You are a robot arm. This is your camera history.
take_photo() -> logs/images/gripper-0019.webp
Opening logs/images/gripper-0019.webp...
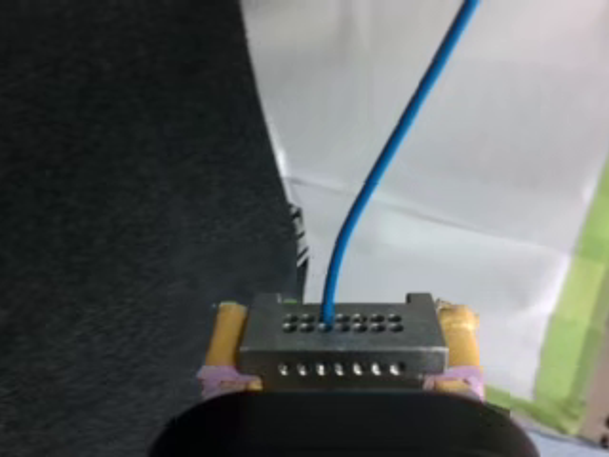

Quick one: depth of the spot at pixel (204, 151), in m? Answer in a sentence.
I'd estimate 0.530m.

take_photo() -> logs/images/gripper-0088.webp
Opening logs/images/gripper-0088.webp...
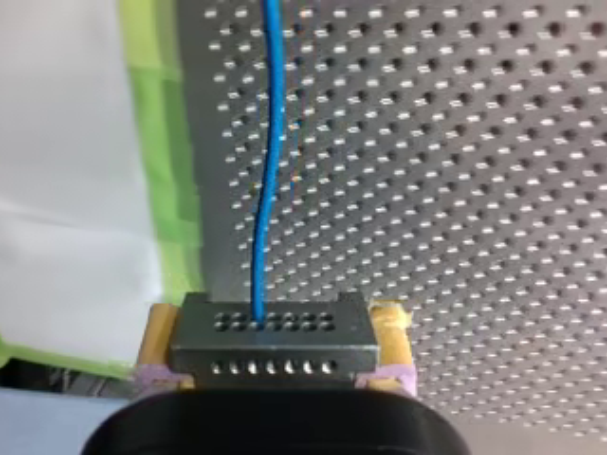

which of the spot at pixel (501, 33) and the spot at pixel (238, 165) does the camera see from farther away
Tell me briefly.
Probably the spot at pixel (238, 165).

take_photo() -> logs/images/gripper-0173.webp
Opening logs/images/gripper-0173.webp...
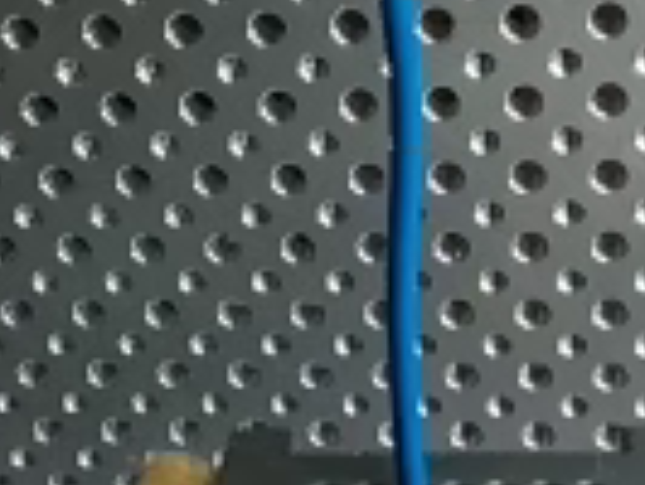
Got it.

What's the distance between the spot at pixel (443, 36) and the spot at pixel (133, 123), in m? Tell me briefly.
0.082m or so.

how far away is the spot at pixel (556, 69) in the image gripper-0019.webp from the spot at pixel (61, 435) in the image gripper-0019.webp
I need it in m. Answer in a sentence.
My estimate is 0.428m.

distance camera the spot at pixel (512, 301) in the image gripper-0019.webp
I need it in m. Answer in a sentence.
That's 0.496m.

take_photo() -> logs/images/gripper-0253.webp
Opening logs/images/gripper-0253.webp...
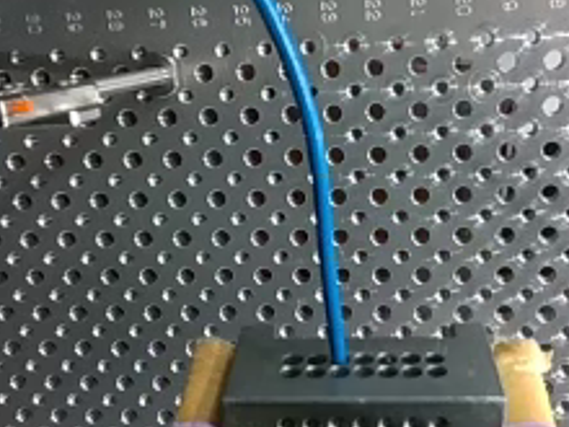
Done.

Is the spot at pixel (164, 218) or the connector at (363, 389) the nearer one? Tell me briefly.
Going with the connector at (363, 389).

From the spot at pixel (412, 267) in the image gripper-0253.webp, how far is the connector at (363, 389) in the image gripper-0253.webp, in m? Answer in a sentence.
It comes to 0.272m.

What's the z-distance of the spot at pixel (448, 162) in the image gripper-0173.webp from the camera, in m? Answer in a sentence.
I'd estimate 0.359m.

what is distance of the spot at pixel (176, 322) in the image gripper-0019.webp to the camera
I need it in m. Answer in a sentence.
The depth is 0.477m.

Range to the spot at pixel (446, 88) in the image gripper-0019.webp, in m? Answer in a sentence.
It's 0.426m away.

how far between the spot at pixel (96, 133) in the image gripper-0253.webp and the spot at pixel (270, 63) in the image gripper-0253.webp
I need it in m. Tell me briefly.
Looks like 0.093m.

